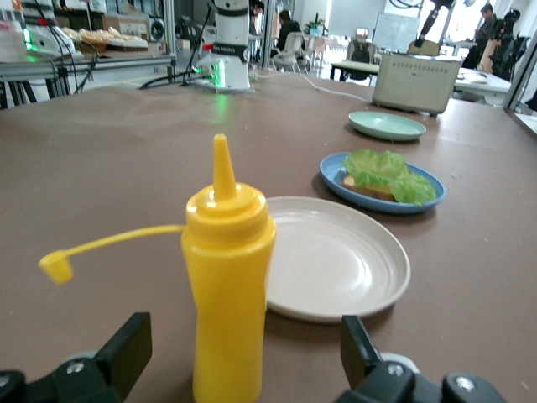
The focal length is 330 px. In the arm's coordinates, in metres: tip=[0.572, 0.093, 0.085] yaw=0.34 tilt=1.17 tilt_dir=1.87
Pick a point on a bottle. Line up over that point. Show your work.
Bottle: at (228, 276)
Where the gripper would land: (249, 321)
Error right in the image ≈ -0.011 m
Error up in the image ≈ -0.006 m (measured parallel to the ground, though from here the point appears above the landing spot)
Image right, in the arm's axes = (cos(yaw), sin(yaw)) = (cos(0.34), sin(0.34)) = (0.943, 0.333)
Image up, in the arm's axes = (-sin(yaw), cos(yaw)) = (-0.333, 0.943)
Move = error right × image right + error up × image up = -0.011 × (0.943, 0.333) + (-0.006) × (-0.333, 0.943) = (-0.008, -0.009) m
New position = tip + move = (0.572, 0.093) + (-0.008, -0.009) = (0.564, 0.084) m
Distance to move = √((-0.008)² + (-0.009)²) = 0.012 m
Lined up before the move (within 0.02 m)? 0.012 < 0.02, so yes
